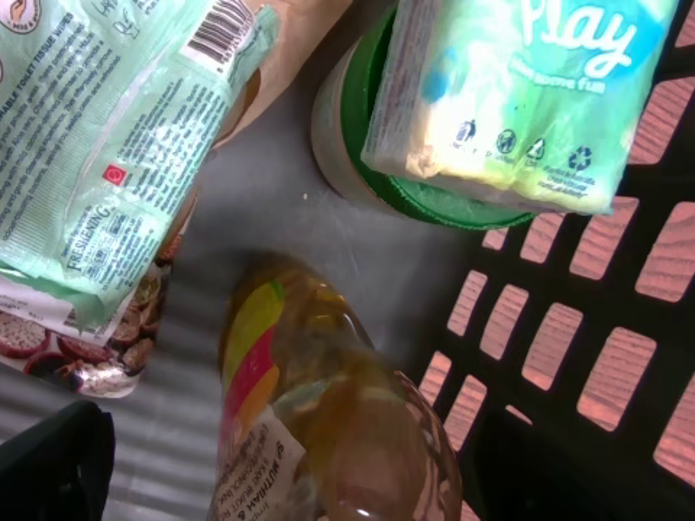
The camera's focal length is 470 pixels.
Looking at the packet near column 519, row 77, you'd find the gripper off to the left in this shot.
Which way the bottle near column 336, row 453 moves to reach the packet, left or right in the image: right.
Along the image's vertical axis, the bottle is displaced from the packet in this direction: down.
